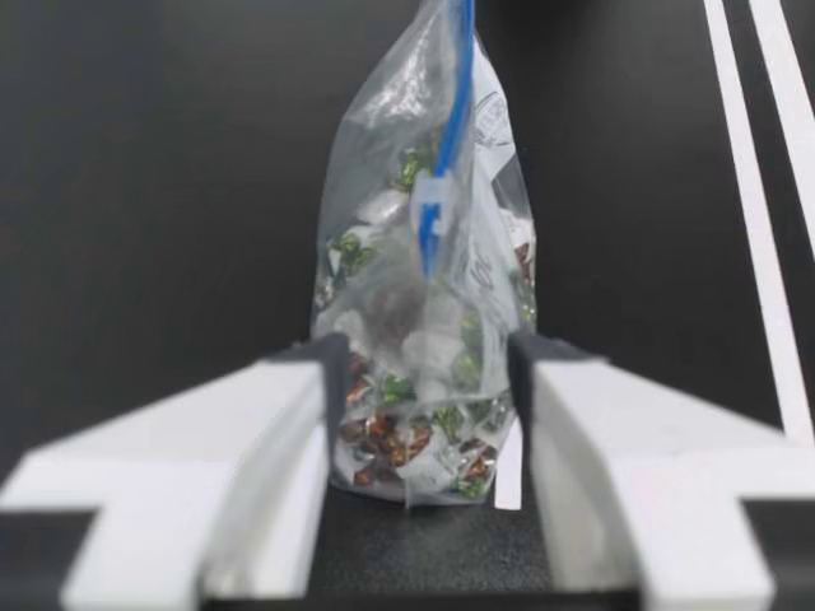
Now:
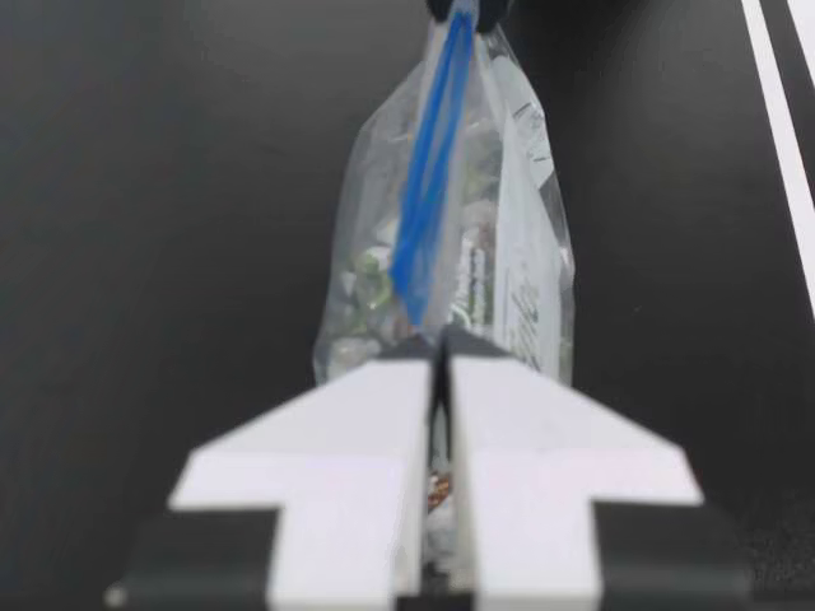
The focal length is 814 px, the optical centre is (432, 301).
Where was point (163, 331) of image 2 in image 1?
[161, 306]
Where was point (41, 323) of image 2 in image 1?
[48, 301]
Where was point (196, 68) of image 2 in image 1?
[184, 58]
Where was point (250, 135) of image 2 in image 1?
[237, 122]
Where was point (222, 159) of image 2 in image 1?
[211, 146]
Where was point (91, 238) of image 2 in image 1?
[91, 221]
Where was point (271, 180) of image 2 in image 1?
[258, 164]
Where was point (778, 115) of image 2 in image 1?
[732, 97]
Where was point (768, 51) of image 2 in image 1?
[724, 36]
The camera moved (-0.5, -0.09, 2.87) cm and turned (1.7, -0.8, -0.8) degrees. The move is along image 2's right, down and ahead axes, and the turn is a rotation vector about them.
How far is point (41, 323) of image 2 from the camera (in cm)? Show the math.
In image 1: (48, 301)
Lens distortion: small
Corrected for the turn = (48, 301) rotated by (-1.7, 0.8, 0.8) degrees = (62, 320)
Shift in x = 62 − 41 = 21 px
Pixels from centre = 62 − 432 = -370 px
Depth = (focal length × move right − pixels from centre × move ahead) ÷ shift = (814 × (-0.5) − (-370) × 2.87) ÷ 21 = (-407 − (-1061.9)) ÷ 21 = 654.9 ÷ 21 = 31.2 cm
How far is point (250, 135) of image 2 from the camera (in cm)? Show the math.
In image 1: (237, 122)
Lens distortion: small
Corrected for the turn = (237, 122) rotated by (-1.7, 0.8, 0.8) degrees = (252, 145)
Shift in y = 145 − 135 = 10 px
Pixels from centre = 145 − 301 = -156 px
Depth = (focal length × move down − pixels from centre × move ahead) ÷ shift = (814 × (-0.09) − (-156) × 2.87) ÷ 10 = (-73.26 − (-447.72)) ÷ 10 = 374.46 ÷ 10 = 37.4 cm
